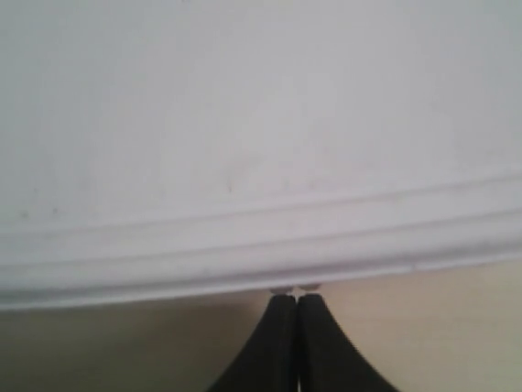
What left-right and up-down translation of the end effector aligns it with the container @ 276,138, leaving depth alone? Left: 0.6 centimeters, then up: 3.9 centimeters
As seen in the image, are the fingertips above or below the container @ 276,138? Below
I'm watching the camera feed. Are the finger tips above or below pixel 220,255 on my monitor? Below
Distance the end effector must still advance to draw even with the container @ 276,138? 5.6 centimeters
